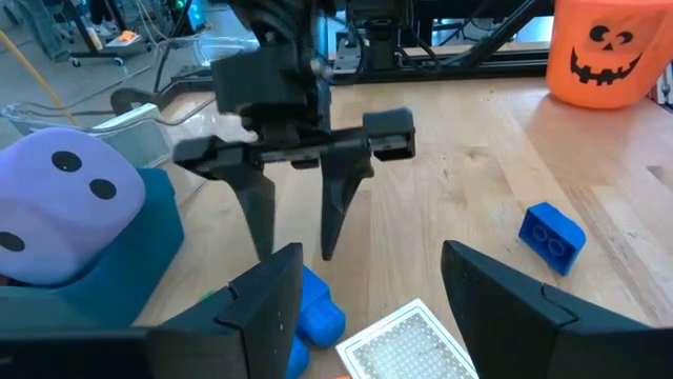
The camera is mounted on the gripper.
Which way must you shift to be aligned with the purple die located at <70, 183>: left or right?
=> Left
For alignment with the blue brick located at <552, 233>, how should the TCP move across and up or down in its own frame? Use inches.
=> 5.9 in to the right; 2.3 in down
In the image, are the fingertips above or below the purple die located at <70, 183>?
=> Below
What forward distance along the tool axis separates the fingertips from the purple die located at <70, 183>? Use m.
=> About 0.107 m
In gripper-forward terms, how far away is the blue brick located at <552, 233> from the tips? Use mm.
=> About 133 mm
